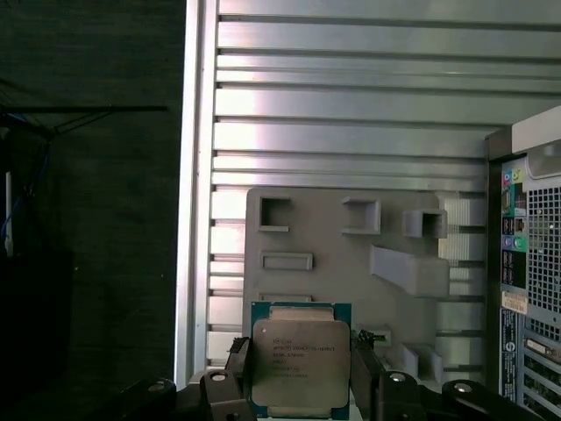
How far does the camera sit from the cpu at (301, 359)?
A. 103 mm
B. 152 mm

B

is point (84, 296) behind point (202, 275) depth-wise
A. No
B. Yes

B

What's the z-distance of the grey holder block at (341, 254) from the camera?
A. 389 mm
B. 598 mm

A

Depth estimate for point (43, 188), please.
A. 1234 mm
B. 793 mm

A

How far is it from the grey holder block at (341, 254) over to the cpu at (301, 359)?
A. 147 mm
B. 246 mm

B

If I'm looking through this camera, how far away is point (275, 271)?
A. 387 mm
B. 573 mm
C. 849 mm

A

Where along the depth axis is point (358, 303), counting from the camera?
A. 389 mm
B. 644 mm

A

